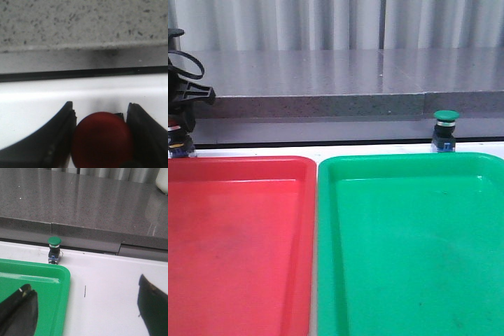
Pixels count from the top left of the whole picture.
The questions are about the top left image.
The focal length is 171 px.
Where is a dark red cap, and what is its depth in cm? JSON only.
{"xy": [102, 139], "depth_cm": 9.8}
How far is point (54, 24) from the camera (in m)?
0.10
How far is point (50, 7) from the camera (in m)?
0.10
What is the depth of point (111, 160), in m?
0.10
